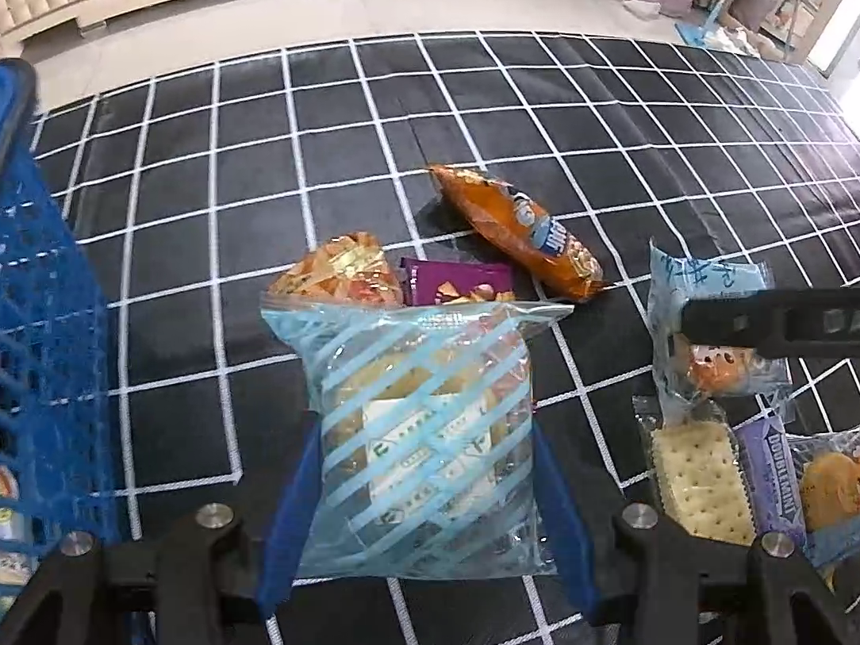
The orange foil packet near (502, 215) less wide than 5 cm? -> Yes.
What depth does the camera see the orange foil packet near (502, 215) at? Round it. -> 23 cm.
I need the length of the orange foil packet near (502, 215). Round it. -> 10 cm.
